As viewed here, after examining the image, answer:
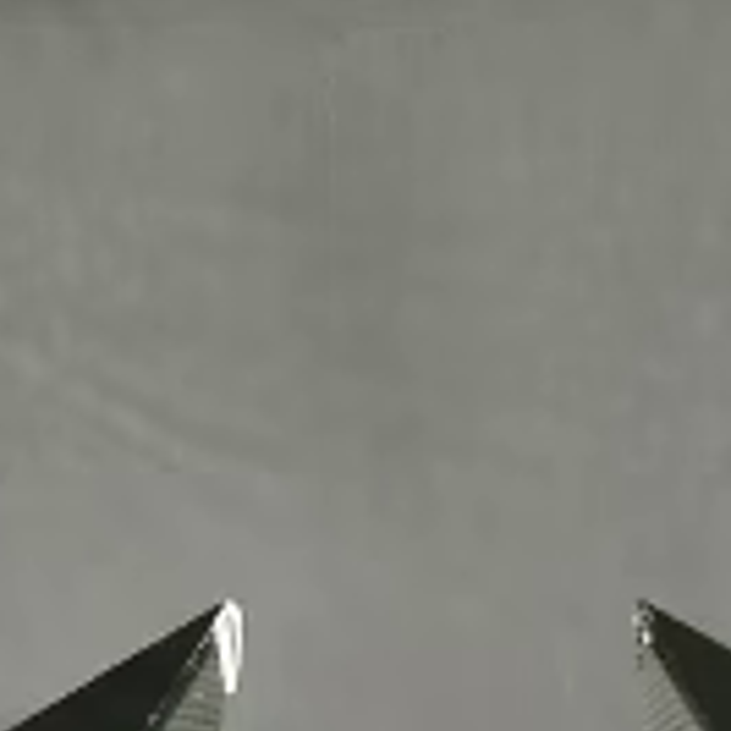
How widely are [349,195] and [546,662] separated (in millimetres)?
126

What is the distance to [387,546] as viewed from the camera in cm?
31.8

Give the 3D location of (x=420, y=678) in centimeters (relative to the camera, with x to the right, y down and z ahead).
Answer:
(1.5, 8.3, 32.8)

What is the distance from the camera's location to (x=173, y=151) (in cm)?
30.4

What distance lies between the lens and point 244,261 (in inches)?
12.08

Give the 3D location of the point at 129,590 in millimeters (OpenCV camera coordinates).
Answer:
(-67, 64, 352)

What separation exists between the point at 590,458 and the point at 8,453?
0.16 meters

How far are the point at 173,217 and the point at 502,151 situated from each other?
84mm

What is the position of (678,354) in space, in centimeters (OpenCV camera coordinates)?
(6.9, -0.2, 27.7)

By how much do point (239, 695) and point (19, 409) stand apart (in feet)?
0.33

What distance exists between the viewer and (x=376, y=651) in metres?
0.33

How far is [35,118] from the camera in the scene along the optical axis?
315 millimetres

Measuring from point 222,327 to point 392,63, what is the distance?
7.8 centimetres

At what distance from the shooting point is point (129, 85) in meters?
0.30

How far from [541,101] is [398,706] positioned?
0.532ft

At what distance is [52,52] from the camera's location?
0.31 m

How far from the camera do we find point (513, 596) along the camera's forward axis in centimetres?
31.0

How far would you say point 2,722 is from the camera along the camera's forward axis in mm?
386
